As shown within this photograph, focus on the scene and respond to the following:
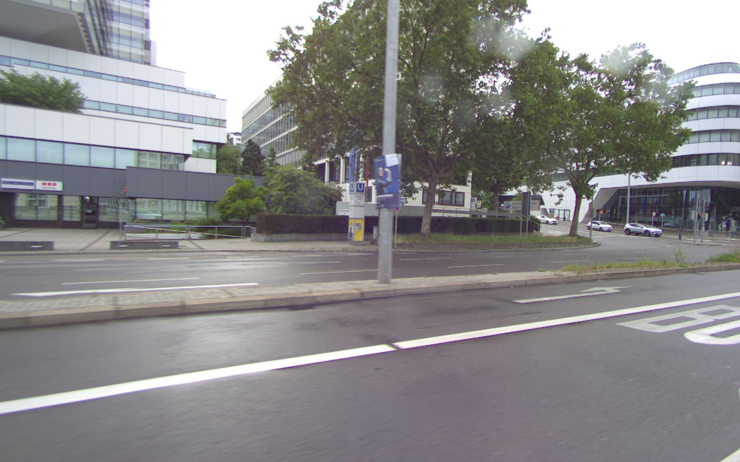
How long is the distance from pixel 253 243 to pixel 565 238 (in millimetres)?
24162

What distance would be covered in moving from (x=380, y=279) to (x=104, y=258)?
1118cm

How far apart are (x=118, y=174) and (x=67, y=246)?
2004 centimetres

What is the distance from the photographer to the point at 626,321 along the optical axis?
21.6 ft

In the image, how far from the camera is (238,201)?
105 ft

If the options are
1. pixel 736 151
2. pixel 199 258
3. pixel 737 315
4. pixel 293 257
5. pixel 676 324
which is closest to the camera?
pixel 676 324

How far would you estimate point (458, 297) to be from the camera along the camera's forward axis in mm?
8664

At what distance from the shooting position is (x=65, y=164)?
33639 millimetres

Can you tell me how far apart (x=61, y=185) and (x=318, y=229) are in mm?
22874

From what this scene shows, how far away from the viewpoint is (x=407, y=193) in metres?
24.4

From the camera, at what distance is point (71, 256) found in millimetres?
15061

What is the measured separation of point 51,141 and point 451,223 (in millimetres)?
33994

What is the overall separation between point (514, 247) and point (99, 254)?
918 inches

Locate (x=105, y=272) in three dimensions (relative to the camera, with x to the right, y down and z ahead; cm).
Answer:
(-712, 107, 1082)

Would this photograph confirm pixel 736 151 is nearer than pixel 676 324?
No

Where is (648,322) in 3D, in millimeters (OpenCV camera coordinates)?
(4473, 1410, 6436)

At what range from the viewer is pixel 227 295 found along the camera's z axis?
6.96 metres

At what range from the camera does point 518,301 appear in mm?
7842

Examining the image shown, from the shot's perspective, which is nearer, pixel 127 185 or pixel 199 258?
pixel 199 258

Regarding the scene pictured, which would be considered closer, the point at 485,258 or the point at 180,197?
the point at 485,258

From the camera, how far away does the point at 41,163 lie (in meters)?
32.9

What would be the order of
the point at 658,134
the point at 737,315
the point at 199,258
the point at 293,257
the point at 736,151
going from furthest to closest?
the point at 736,151
the point at 658,134
the point at 293,257
the point at 199,258
the point at 737,315

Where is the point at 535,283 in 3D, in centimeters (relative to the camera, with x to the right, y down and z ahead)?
(440, 135, 1072)
